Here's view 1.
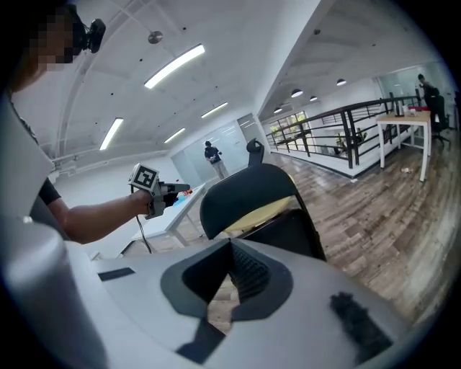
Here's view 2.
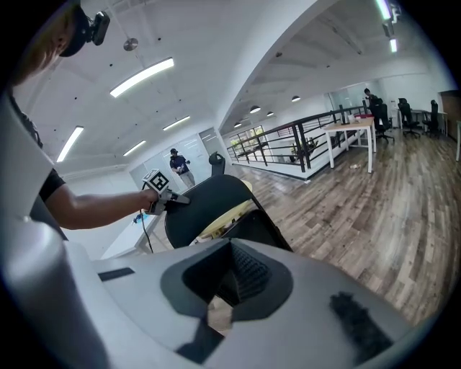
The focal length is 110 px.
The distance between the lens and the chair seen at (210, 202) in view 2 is 51 centimeters.
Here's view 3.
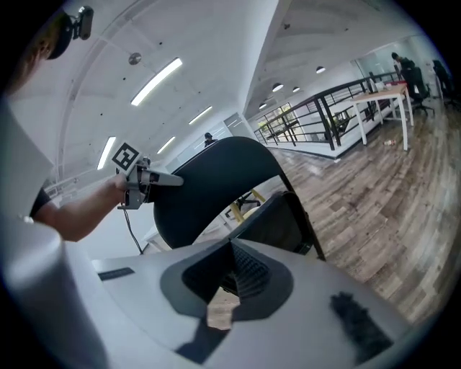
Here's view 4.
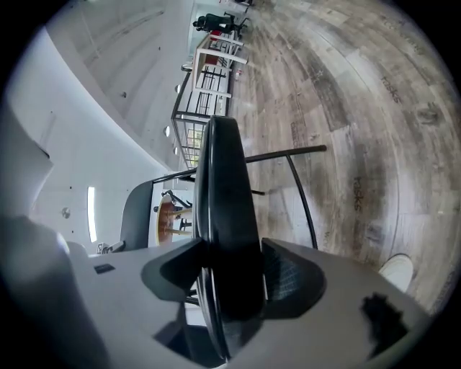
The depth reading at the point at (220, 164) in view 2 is 141 centimeters.
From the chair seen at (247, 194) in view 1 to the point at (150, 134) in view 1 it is 606 centimeters.
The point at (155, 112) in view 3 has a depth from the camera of 312 centimeters.
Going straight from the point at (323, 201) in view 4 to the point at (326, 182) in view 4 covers 7 centimeters.
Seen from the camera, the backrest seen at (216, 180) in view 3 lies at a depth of 29 centimeters.
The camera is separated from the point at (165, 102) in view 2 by 327 centimeters.
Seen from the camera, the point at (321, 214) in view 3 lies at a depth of 86 centimeters.
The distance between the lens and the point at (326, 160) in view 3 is 144 centimeters.
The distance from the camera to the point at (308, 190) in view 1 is 147 centimeters.
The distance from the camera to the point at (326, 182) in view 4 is 32 centimeters.
